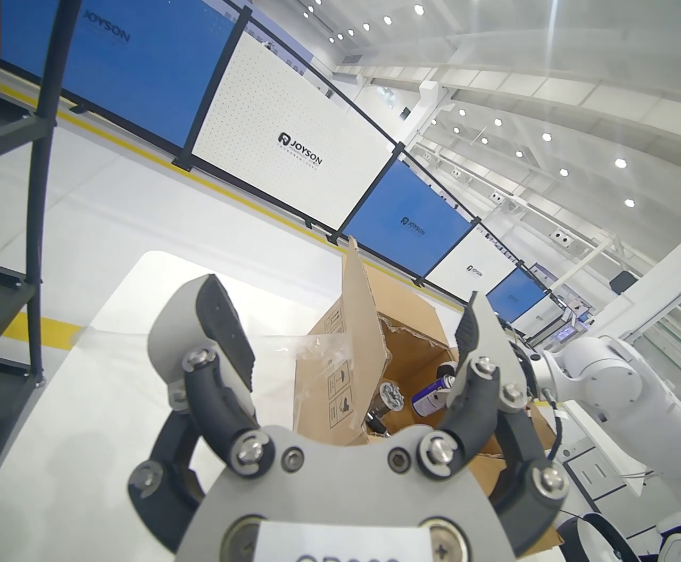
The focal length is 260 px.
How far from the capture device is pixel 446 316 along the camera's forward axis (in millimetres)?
3222

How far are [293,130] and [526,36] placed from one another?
313.89 inches

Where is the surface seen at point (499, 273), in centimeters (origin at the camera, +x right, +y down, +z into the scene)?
(228.9, -12.8, 374.7)

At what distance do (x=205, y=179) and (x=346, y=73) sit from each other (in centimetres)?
798.2

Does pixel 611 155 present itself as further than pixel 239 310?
Yes

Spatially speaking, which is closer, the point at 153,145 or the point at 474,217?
the point at 153,145

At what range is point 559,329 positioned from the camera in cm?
514.4

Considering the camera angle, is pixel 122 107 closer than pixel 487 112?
Yes

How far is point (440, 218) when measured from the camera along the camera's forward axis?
9.603ft

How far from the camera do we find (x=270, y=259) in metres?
1.791

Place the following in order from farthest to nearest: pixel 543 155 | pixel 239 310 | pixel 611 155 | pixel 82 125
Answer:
pixel 543 155 → pixel 611 155 → pixel 82 125 → pixel 239 310

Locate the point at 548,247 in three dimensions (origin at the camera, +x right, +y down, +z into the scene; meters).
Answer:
(5.653, -0.955, 6.885)

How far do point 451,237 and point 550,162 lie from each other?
22.346ft

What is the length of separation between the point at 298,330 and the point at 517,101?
9754 mm

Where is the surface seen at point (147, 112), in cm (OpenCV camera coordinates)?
(-141.7, -120.8, 169.6)

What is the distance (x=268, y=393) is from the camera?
410 mm

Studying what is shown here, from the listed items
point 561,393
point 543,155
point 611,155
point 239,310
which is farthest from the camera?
point 543,155

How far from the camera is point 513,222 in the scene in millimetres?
7331

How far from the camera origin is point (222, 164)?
6.667ft

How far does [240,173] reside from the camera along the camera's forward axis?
2109 millimetres

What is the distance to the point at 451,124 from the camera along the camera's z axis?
8390 millimetres

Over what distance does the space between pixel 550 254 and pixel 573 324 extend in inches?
100.45

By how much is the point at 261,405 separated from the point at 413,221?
2.765 meters
